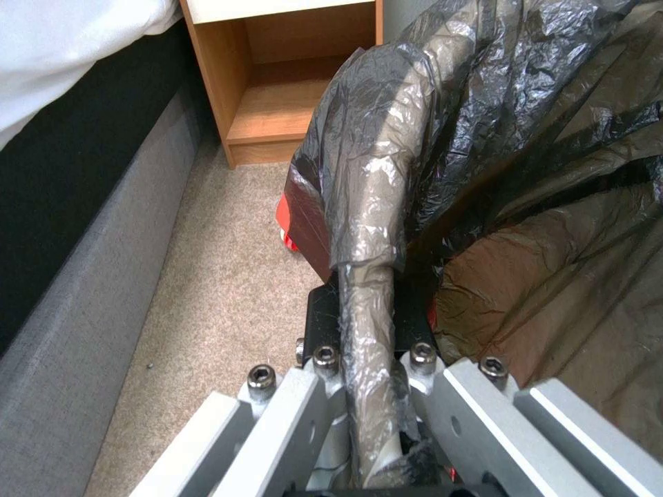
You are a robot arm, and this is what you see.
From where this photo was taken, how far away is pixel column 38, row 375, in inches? I'd estimate 16.1 in.
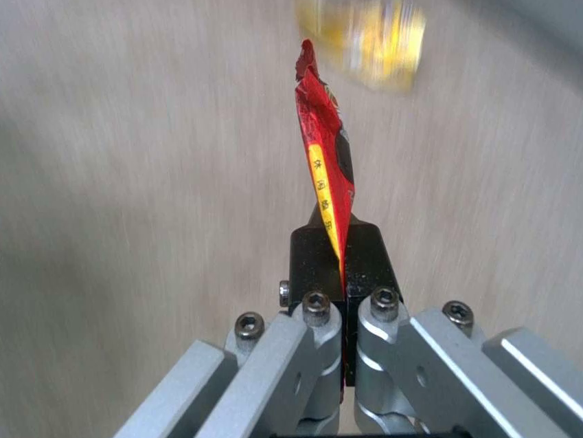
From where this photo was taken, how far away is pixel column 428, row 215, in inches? I'd estimate 15.8 in.
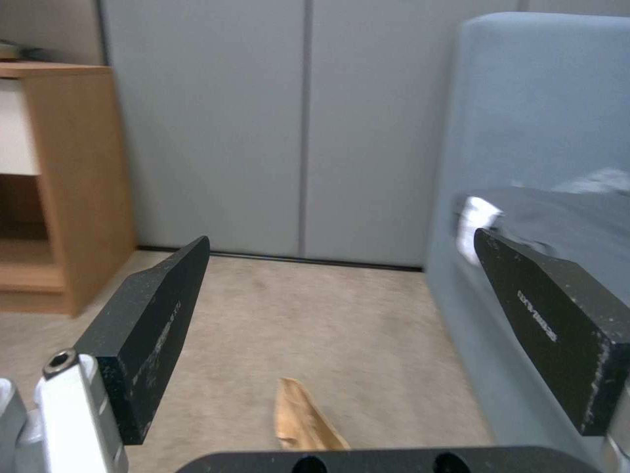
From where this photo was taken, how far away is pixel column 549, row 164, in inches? I'd estimate 29.0 in.
